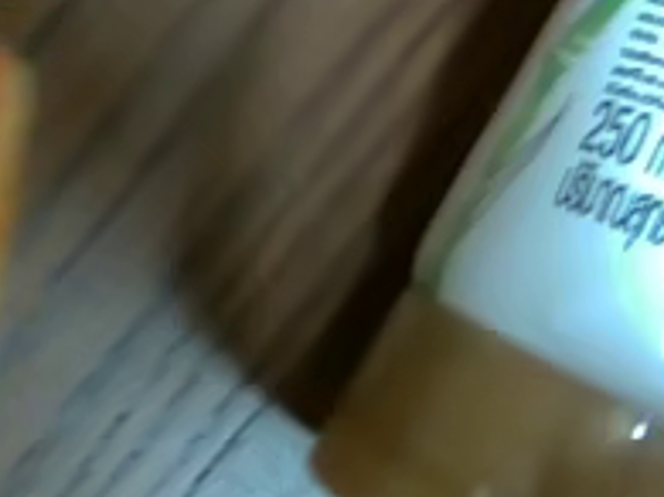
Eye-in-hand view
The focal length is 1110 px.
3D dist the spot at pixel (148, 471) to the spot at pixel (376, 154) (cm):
5.1
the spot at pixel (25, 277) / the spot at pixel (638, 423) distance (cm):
7.2
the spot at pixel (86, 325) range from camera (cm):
13.7
